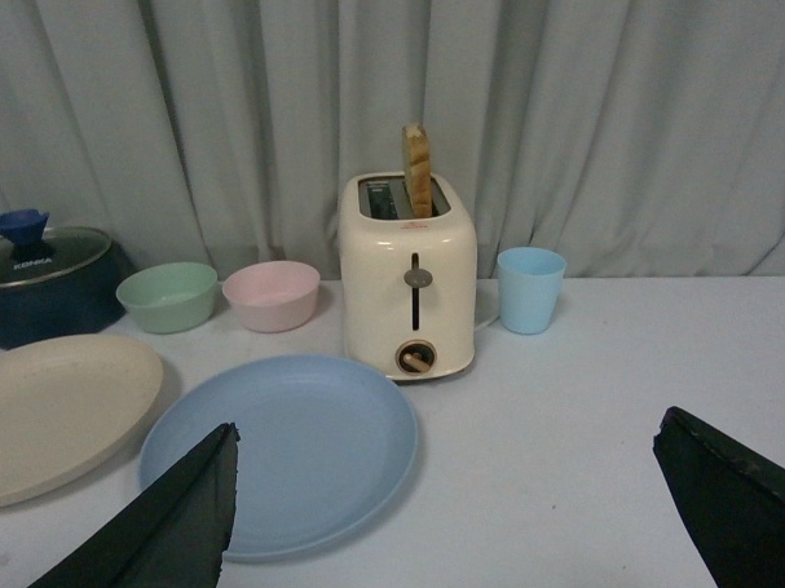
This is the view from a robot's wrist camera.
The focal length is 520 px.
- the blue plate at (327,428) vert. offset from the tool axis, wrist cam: 25.8 cm down.
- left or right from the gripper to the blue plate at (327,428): Left.
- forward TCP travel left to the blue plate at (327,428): 27.7 cm.
